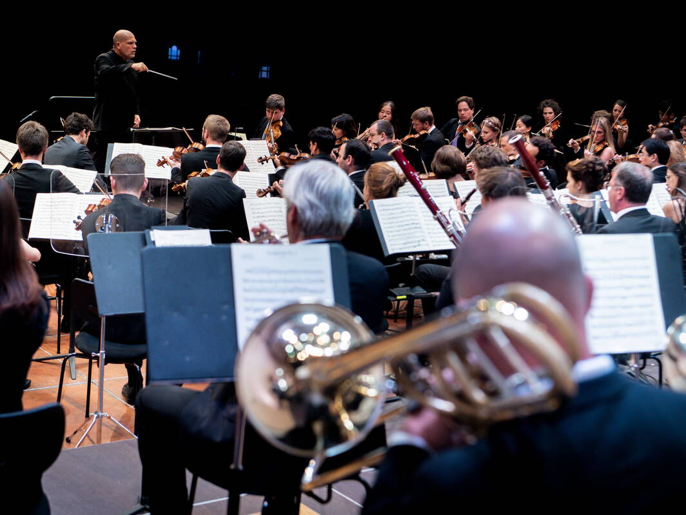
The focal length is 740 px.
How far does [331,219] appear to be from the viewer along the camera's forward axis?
2.33 metres

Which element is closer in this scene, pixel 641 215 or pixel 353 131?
pixel 641 215

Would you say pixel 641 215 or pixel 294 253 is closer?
pixel 294 253

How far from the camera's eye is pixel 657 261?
8.17ft

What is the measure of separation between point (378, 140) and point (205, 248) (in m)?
5.44

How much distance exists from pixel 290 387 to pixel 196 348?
3.17ft

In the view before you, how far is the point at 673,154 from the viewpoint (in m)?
7.04

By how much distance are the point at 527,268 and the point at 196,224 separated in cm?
423

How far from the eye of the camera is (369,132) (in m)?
7.65

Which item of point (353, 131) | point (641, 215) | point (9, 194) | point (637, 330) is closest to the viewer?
point (9, 194)

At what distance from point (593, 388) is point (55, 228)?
3.94 m

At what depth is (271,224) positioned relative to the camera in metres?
4.58

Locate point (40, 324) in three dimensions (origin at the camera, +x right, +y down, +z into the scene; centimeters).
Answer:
(-77, 17, 189)

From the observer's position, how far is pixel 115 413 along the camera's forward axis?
403cm

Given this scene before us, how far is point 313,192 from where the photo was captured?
7.61 feet

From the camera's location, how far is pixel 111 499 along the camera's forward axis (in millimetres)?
2837

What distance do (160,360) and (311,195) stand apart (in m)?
0.68

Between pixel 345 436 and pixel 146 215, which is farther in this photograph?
pixel 146 215

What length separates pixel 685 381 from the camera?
1710mm

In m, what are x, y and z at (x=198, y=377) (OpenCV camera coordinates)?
(-0.39, 0.33, 2.03)

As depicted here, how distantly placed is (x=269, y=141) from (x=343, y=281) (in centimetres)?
652

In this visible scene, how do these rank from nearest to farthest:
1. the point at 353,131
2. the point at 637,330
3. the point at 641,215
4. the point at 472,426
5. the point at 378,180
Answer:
the point at 472,426
the point at 637,330
the point at 641,215
the point at 378,180
the point at 353,131

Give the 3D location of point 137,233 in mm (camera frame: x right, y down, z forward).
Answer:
(-908, -104, 3284)
